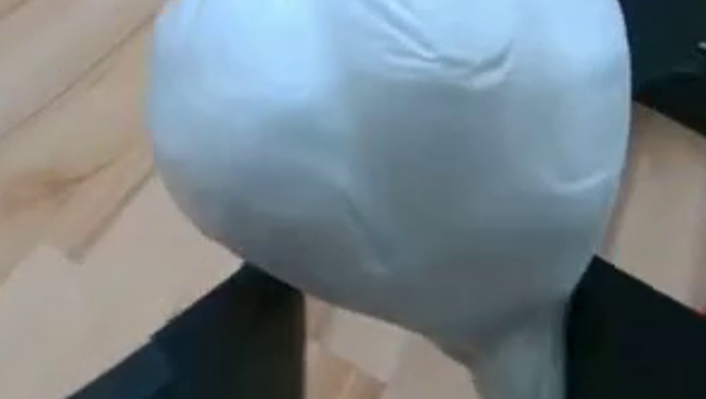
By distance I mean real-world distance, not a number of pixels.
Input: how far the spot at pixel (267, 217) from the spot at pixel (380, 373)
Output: The spot at pixel (267, 217) and the spot at pixel (380, 373) sit about 31.4 cm from each other.
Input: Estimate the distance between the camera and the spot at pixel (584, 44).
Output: In camera coordinates, the spot at pixel (584, 44) has a depth of 7.7 cm.
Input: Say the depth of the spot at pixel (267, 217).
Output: From where the picture was taken, the spot at pixel (267, 217) is about 7.6 cm away.
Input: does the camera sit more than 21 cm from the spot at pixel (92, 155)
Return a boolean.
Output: true
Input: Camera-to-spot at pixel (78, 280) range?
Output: The camera is separated from the spot at pixel (78, 280) by 36.4 cm.
